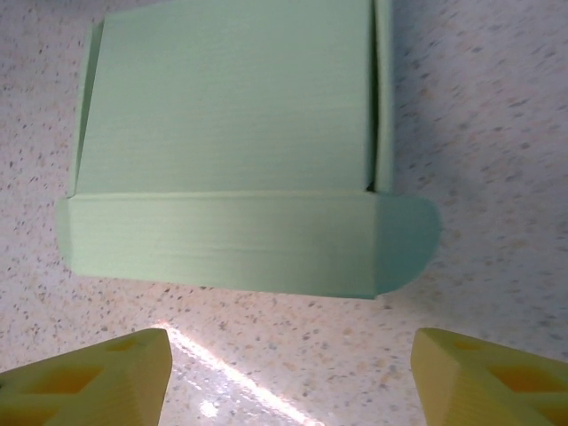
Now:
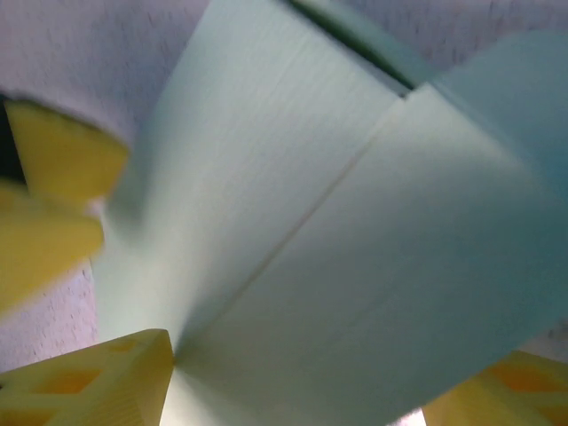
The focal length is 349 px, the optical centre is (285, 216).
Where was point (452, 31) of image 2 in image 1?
[416, 20]
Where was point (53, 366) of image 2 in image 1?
on the gripper
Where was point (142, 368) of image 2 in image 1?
on the gripper
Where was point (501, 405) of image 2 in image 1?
on the gripper
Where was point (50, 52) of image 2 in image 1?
out of view
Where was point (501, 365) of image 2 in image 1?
on the gripper
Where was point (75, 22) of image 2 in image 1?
out of view
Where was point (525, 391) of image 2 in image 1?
on the gripper
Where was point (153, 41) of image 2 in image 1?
out of view
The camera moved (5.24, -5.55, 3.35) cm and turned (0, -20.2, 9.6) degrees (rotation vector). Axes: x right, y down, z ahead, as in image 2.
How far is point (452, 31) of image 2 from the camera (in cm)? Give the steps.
In image 1: (416, 20)
Lens distortion: small
With the camera's turn undone = (416, 20) rotated by (0, 20.2, -9.6) degrees = (538, -56)
Shift in y = -56 − 31 = -87 px
Pixels from centre = -56 − 216 = -272 px
Depth = (focal length × move down − pixels from centre × move ahead) ÷ shift = (349 × (-5.55) − (-272) × 3.35) ÷ (-87) = (-1936.95 − (-911.2)) ÷ (-87) = -1025.75 ÷ (-87) = 11.8 cm
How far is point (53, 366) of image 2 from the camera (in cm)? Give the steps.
In image 1: it moves with the camera, so can't triangulate
Estimated depth ≈ 7.1 cm
